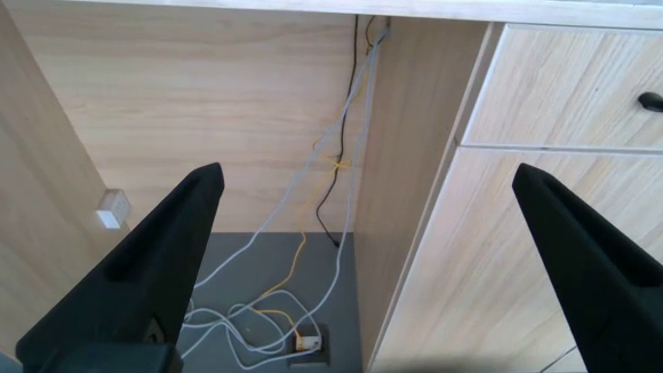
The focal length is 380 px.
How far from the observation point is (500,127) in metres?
0.35

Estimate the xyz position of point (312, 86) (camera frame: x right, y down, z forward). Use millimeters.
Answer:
(-42, -228, 894)

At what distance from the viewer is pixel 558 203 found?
0.350ft

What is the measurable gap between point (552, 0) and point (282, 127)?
76.2 cm

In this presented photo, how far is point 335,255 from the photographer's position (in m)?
1.22

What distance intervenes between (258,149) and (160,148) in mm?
256

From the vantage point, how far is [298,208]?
119.9 cm

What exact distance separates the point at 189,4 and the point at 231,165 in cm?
83.2

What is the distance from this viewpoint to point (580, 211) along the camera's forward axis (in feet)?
0.34

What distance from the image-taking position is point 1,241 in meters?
0.77

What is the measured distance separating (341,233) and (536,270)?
77.3cm

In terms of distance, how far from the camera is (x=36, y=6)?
782 millimetres

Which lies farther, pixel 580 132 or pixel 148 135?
pixel 148 135

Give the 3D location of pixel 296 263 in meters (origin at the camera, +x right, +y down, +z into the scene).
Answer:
(-0.106, 0.243, 1.202)

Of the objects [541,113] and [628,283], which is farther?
[541,113]

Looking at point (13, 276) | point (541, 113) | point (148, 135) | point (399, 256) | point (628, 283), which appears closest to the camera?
point (628, 283)

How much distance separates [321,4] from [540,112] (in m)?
0.21

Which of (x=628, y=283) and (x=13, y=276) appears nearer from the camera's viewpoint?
(x=628, y=283)

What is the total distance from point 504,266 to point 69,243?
0.97 metres

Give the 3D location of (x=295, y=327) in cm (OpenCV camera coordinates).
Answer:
(-9.5, 38.5, 104.4)

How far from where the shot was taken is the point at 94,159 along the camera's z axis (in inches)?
41.54

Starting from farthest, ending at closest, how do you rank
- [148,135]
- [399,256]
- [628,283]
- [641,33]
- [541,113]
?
[148,135] → [399,256] → [541,113] → [641,33] → [628,283]

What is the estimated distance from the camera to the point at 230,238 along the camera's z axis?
1260 millimetres
